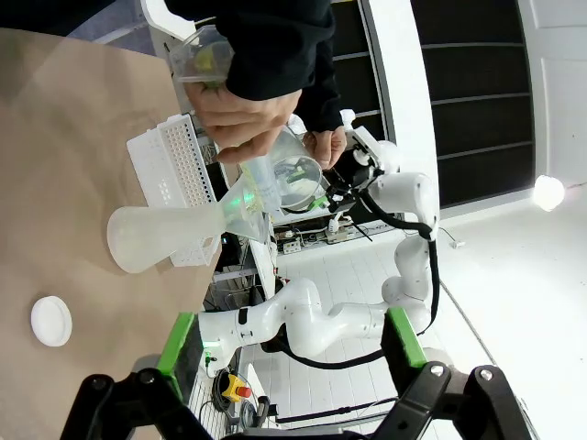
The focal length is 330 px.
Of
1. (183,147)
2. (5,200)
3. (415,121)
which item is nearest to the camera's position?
(5,200)

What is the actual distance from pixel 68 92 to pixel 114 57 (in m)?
0.197

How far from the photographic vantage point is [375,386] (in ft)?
9.104

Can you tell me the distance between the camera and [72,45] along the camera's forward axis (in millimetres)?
373

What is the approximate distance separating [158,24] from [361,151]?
2.273ft

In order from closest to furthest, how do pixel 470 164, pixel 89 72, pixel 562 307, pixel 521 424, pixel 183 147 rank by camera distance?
pixel 521 424
pixel 89 72
pixel 183 147
pixel 562 307
pixel 470 164

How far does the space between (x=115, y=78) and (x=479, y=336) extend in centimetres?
349.4

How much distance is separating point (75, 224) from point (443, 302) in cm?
380.7

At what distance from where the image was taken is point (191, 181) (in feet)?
1.959

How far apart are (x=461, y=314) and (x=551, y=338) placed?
3.524ft

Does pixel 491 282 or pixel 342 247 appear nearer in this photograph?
pixel 491 282

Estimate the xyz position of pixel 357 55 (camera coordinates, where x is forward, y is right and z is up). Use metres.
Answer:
(4.036, 0.882, 2.309)

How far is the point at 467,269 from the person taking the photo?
384.3cm

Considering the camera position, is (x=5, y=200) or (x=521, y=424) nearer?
(x=521, y=424)

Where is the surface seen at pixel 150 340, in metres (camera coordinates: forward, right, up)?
(0.476, -0.225, -0.183)

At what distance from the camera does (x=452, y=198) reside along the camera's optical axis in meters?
4.977

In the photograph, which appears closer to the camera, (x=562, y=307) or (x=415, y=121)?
(x=562, y=307)

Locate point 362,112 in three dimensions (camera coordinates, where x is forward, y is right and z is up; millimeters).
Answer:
(4461, 1003, 1614)

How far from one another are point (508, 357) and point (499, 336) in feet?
0.928

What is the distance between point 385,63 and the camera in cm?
391.7

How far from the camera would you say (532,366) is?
2.304 metres

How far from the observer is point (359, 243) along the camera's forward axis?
5109mm

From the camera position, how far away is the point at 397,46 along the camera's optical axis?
381.8cm
